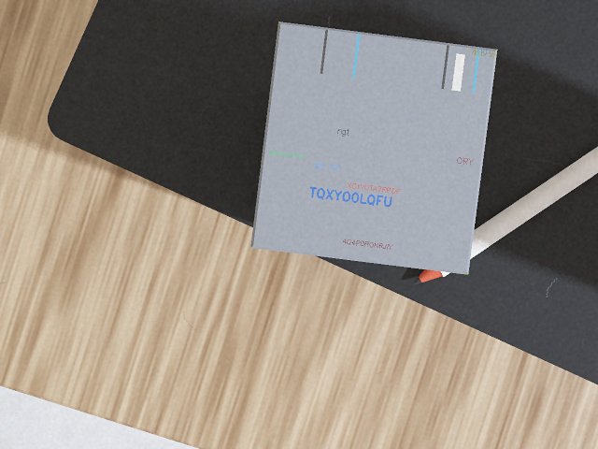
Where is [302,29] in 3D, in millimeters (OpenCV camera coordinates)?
(1, -62, 309)

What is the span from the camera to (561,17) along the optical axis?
508 mm

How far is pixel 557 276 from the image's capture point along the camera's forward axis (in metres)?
0.512

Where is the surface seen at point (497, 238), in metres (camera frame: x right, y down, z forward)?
(0.102, 0.007, 0.501)

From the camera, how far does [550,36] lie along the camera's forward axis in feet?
1.666

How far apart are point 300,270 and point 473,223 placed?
0.209m

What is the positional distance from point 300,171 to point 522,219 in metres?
0.222

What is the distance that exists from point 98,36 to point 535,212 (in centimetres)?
24.3

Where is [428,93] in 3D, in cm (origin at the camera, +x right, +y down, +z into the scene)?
(4.1, -4.2, 30.9)

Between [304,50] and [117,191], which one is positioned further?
[117,191]

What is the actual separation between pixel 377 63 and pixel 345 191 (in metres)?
0.042

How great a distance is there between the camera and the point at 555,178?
501 mm

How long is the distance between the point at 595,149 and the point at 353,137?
23.6 centimetres

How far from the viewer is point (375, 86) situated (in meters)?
0.309

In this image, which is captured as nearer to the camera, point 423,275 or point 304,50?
point 304,50

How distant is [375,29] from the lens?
0.507 metres

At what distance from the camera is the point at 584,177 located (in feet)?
1.639

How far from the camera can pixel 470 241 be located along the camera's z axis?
31.1cm

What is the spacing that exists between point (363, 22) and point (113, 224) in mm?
167

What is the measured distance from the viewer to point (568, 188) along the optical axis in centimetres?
50.0

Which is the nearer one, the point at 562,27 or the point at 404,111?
the point at 404,111
